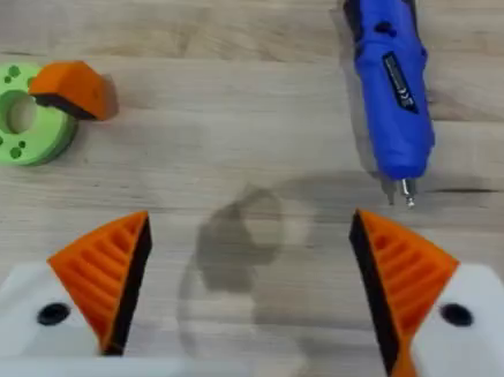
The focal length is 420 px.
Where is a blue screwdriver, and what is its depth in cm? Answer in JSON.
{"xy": [382, 19], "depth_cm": 32.2}
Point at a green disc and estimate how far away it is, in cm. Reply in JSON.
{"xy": [28, 148], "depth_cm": 35.3}
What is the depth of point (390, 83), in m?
0.318
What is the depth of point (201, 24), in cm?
36.8
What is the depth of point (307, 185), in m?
0.360
